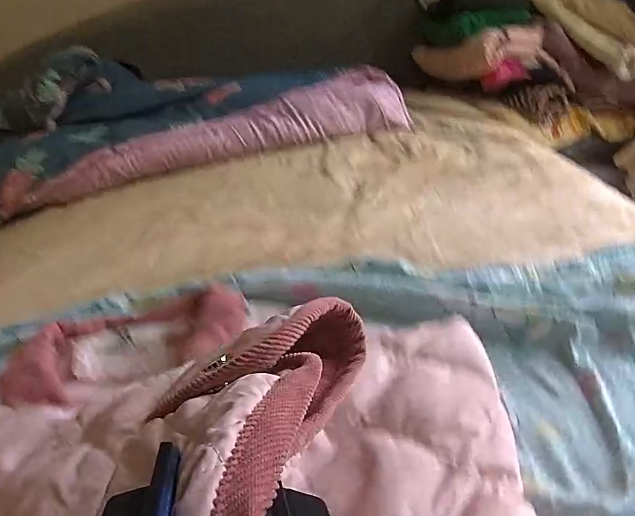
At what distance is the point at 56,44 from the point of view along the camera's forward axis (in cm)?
157.7

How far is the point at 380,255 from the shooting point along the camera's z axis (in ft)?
1.75

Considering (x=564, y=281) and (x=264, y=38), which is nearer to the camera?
(x=564, y=281)

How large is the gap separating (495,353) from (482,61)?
124.2 centimetres

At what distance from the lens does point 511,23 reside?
129.5cm

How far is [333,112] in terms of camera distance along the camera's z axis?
1073mm

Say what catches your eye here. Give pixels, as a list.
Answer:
- corduroy cuff (294,392)

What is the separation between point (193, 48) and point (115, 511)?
6.069ft

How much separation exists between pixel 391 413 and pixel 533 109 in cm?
134.0

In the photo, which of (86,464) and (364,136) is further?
(364,136)

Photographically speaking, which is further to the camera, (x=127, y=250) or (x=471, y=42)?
(x=471, y=42)

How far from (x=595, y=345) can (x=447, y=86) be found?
4.916 feet

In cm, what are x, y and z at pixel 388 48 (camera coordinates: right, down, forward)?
(31.7, -84.4, 169.4)

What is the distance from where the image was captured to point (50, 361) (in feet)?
1.15

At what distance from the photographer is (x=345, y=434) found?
234mm

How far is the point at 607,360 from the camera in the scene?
0.32 meters

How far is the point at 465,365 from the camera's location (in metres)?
0.28

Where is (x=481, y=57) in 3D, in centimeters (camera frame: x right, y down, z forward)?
(54.1, -64.3, 129.3)
